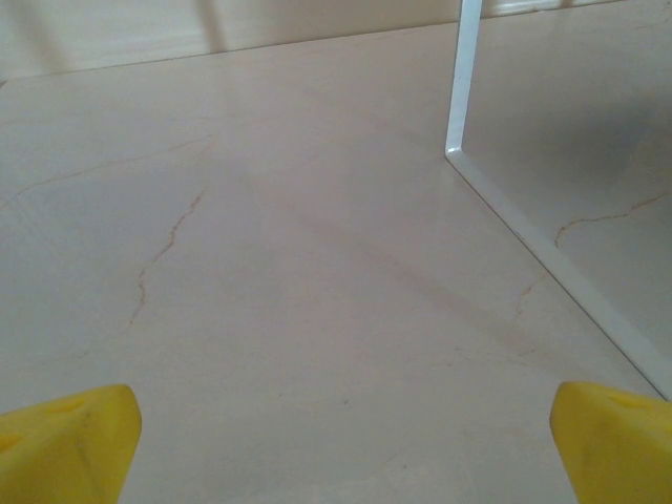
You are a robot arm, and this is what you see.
Along the camera's viewing axis, the spot at [612, 83] is 31.4cm out.
When the spot at [579, 342] and the spot at [510, 141] are compared by distance to the camera, the closer is the spot at [579, 342].
The range from the camera to the spot at [133, 470] is 15.1cm.
The Euclidean distance from the spot at [133, 470] to the spot at [287, 432] measures 5.8cm.
